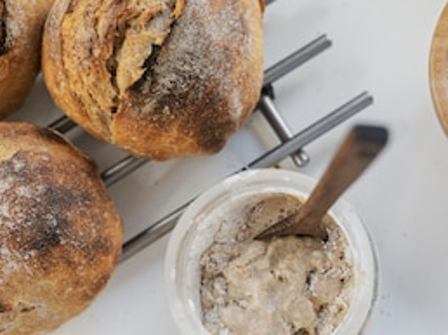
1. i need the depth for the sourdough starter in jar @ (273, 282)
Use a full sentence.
Looking through the camera, the sourdough starter in jar @ (273, 282) is about 0.559 m away.
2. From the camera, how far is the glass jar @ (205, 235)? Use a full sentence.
From the lens, the glass jar @ (205, 235) is about 0.566 m away.
